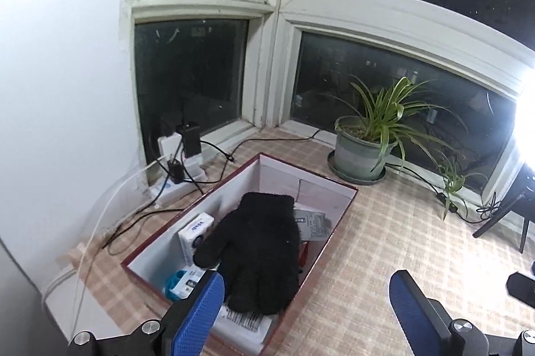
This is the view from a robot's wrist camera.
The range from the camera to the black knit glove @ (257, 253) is 305 millimetres.
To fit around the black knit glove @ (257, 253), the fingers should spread 126 millimetres.
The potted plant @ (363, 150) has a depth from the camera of 552 millimetres.
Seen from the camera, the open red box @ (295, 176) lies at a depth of 452 millimetres.
